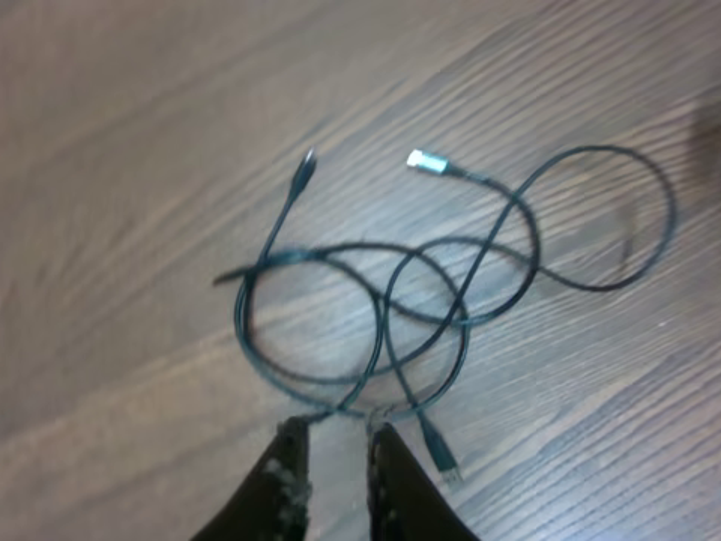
For the fingertips to be even with the silver-tipped connector at <422, 160>, the arm must advance 31.7 cm.
In the left-right direction, the silver-tipped connector at <422, 160> is displaced from the claw by 6.1 cm right.
